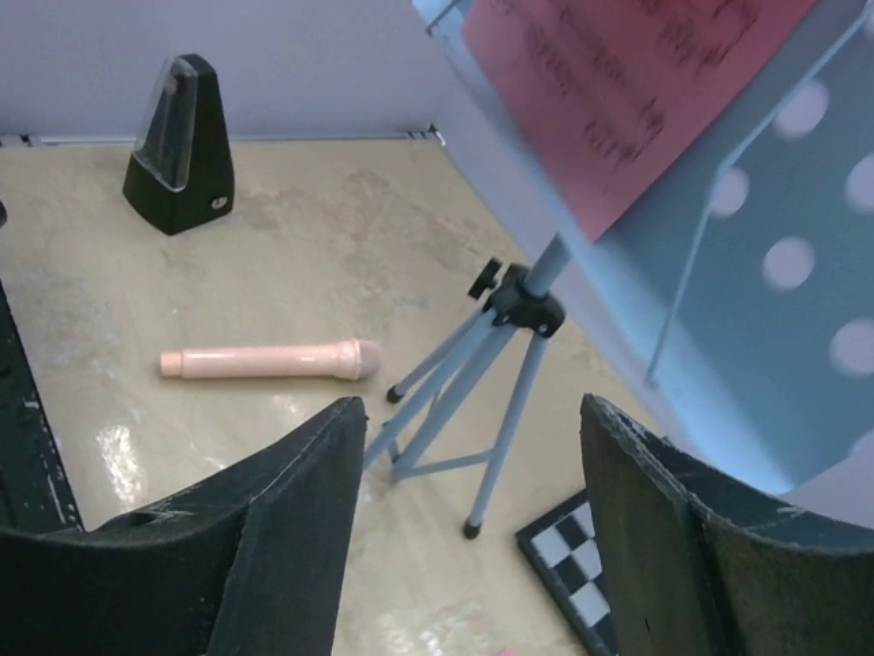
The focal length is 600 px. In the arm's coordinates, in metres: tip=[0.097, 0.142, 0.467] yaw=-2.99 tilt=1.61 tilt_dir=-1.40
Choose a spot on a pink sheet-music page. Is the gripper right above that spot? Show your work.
Pink sheet-music page: at (616, 74)
Spot straight below the gripper: below the image
Offset right in the image ≈ 0.065 m
Offset up in the image ≈ 0.222 m
Image right, in the arm's axes = (cos(yaw), sin(yaw)) = (cos(-2.99), sin(-2.99)) = (-0.989, -0.151)
Image up, in the arm's axes = (-sin(yaw), cos(yaw)) = (0.151, -0.989)
Move = offset right × image right + offset up × image up = 0.065 × (-0.989, -0.151) + 0.222 × (0.151, -0.989) = (-0.031, -0.229) m
Target = tip + move = (0.097, 0.142) + (-0.031, -0.229) = (0.066, -0.087) m
Distance to move = √((-0.031)² + (-0.229)²) = 0.231 m
Lined up (within 0.02 m)? 0.231 ≥ 0.02, so no
